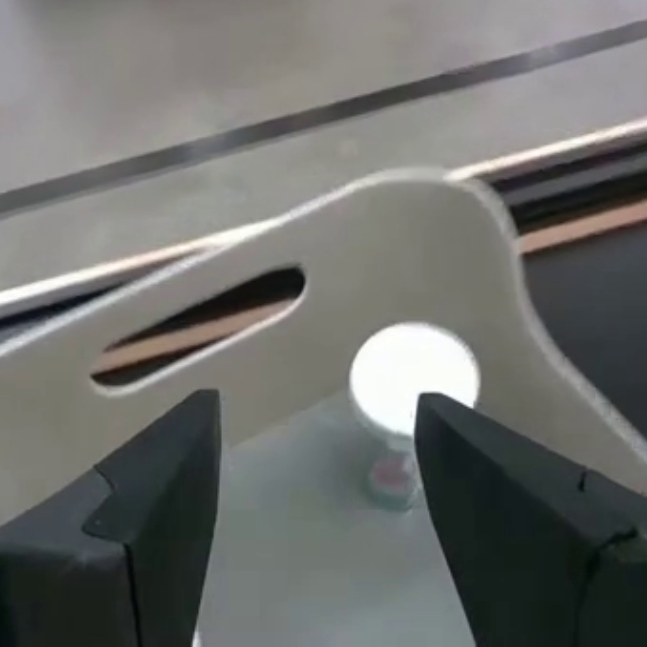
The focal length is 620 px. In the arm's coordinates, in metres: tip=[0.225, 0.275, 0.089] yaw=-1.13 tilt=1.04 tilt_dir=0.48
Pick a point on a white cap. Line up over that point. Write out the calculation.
White cap: at (415, 361)
Going straight down, the gripper lands at: (323, 567)
Offset right in the image ≈ 0.022 m
Offset up in the image ≈ 0.022 m
Image right, in the arm's axes = (cos(yaw), sin(yaw)) = (cos(-1.13), sin(-1.13)) = (0.427, -0.904)
Image up, in the arm's axes = (-sin(yaw), cos(yaw)) = (0.904, 0.427)
Move = offset right × image right + offset up × image up = 0.022 × (0.427, -0.904) + 0.022 × (0.904, 0.427) = (0.029, -0.010) m
Goal = tip + move = (0.225, 0.275) + (0.029, -0.010) = (0.254, 0.265) m
Length of the move = √(0.029² + (-0.010)²) = 0.031 m
Lined up already (within 0.02 m)? 0.031 ≥ 0.02, so no
